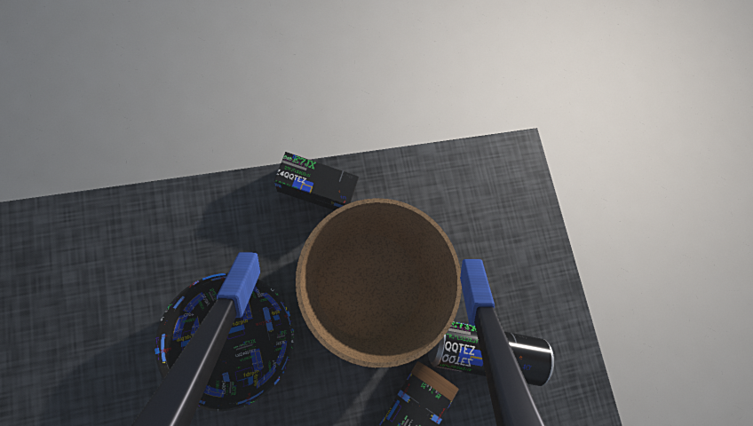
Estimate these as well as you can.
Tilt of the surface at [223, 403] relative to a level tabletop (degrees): 78
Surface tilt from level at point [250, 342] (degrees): 0
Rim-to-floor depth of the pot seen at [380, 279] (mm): 91
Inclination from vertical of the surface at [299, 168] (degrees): 90
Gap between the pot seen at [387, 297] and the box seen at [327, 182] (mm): 10
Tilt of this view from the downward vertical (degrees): 15
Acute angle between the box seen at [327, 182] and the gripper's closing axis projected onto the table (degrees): 15
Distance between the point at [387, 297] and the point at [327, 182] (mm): 156
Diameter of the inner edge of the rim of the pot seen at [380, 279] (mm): 159
